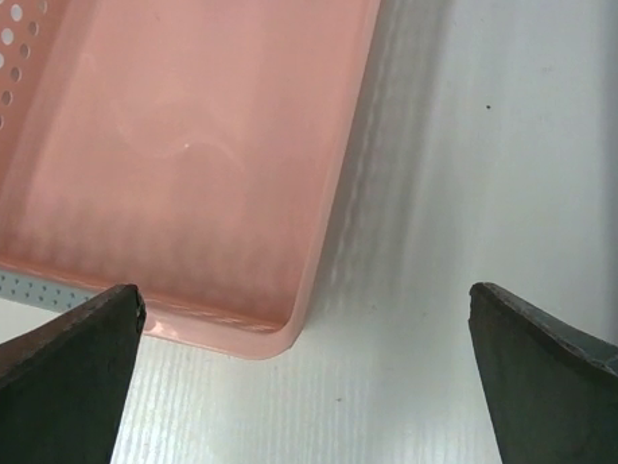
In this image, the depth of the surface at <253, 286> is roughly 31.3 cm.
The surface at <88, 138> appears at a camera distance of 34.0 cm.
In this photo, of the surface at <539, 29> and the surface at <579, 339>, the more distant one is the surface at <539, 29>.
